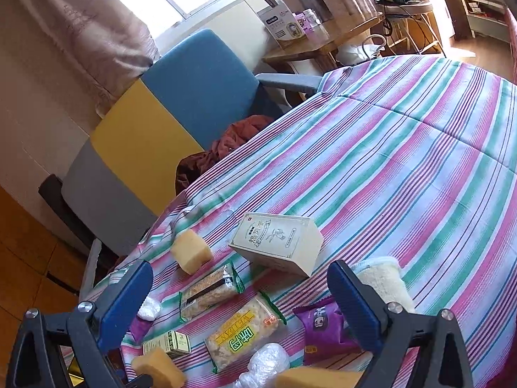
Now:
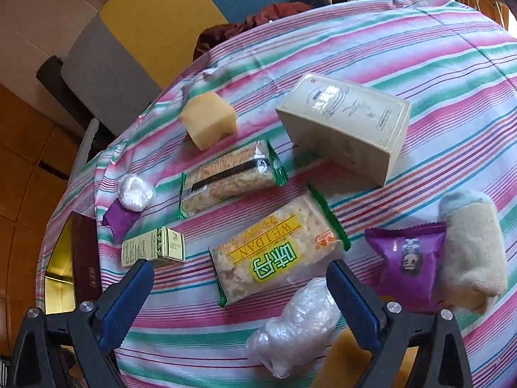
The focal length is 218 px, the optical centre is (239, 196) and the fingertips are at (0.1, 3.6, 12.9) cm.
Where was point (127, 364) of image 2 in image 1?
out of view
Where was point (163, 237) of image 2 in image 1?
[172, 337]
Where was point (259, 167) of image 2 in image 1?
[226, 283]
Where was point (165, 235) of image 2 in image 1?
[174, 336]
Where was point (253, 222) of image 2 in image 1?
[227, 319]
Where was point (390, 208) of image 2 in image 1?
[315, 290]
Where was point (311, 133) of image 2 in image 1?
[253, 256]
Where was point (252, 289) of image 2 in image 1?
[232, 359]
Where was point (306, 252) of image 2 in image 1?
[259, 330]
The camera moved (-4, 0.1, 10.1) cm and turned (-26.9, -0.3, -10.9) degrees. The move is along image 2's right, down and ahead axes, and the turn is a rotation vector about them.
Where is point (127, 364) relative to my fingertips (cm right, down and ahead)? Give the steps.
Same point in image 1: out of view, so can't triangulate
Estimated depth ≈ 17.6 cm
Right of the camera ≈ -13.4 cm
Down from the camera ≈ 19.9 cm
Offset = (right, down, depth) - fingertips = (-13.4, 19.9, 17.6) - (0.1, 3.6, 12.9) = (-13.5, 16.3, 4.7) cm
Between the fingers? no
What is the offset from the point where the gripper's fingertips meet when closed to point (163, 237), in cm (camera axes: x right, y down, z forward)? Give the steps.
Same point in image 1: (172, 337)
Lens distortion: too large to triangulate
Estimated depth ≈ 19.4 cm
Right of the camera ≈ -7.2 cm
Down from the camera ≈ 3.9 cm
Offset = (right, down, depth) - fingertips = (-7.2, 3.9, 19.4) - (0.1, 3.6, 12.9) = (-7.3, 0.3, 6.5) cm
Between the fingers? no
